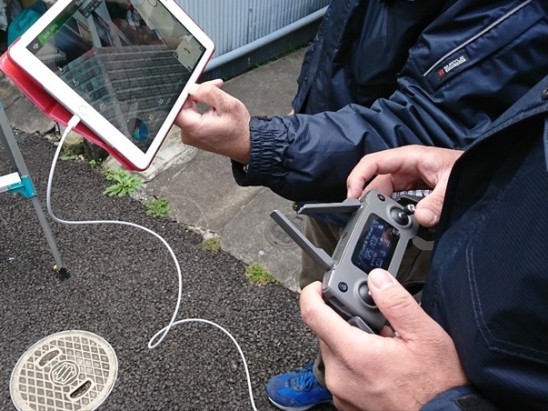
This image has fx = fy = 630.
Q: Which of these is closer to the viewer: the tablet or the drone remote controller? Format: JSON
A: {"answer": "drone remote controller"}
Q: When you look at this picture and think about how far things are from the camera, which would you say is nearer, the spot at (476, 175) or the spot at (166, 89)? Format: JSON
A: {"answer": "spot at (476, 175)"}
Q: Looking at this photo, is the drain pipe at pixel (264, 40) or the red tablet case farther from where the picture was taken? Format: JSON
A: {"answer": "drain pipe"}
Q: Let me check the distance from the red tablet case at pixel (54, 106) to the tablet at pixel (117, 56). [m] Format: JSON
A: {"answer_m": 0.113}
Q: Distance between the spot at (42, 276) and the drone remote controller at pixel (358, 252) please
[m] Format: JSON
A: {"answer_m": 0.896}
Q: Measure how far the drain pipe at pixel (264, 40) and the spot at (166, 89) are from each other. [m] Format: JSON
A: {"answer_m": 1.288}
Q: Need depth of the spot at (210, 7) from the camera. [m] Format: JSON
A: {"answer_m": 1.824}
